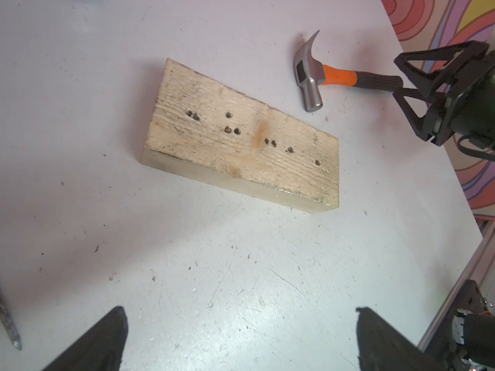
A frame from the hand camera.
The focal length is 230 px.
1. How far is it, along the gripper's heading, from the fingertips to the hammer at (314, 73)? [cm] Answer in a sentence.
The approach depth from the fingertips to the hammer at (314, 73) is about 27.8 cm.
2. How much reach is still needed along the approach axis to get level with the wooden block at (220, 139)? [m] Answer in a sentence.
The wooden block at (220, 139) lies ahead of the gripper tips, along the gripper axis, by 0.134 m.
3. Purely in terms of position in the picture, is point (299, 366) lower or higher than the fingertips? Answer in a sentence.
In the picture, point (299, 366) appears lower than the fingertips.
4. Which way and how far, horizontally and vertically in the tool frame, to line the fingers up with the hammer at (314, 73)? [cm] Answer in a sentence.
The alignment correction needed for the hammer at (314, 73) in the gripper's own frame is 10.1 cm to the right and 7.8 cm up.
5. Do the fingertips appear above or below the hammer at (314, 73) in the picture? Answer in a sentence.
The fingertips appear below the hammer at (314, 73) in the picture.
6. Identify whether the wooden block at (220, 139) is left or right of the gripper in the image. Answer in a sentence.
Horizontally, the wooden block at (220, 139) is offset from the gripper to the left.
